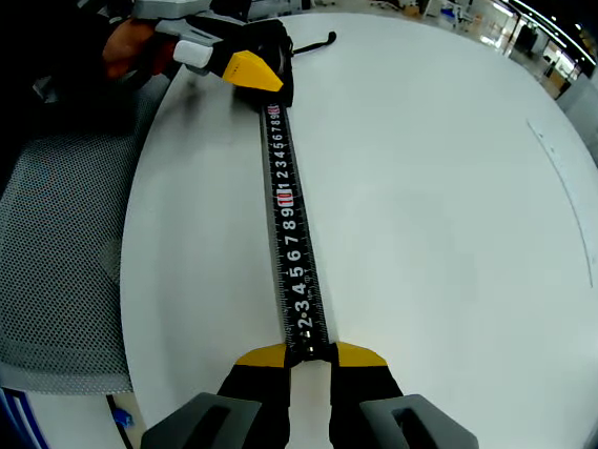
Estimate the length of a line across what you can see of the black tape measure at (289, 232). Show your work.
Real span ≈ 2.3 cm
Opposite edges: (270, 236), (308, 229)
Span in the image = √((308 - 270)² + (236 - 229)²) = 39 px
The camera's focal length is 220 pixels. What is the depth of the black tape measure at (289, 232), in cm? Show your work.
Depth = focal length · real span / span in the image = 220 · 2.3 / 39 = 13.0 cm
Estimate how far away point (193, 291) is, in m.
0.14
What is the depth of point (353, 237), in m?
0.15
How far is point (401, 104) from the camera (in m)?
0.19
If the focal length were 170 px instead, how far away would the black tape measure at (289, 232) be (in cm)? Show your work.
Depth = focal length · real span / span in the image = 170 · 2.3 / 39 = 10.0 cm
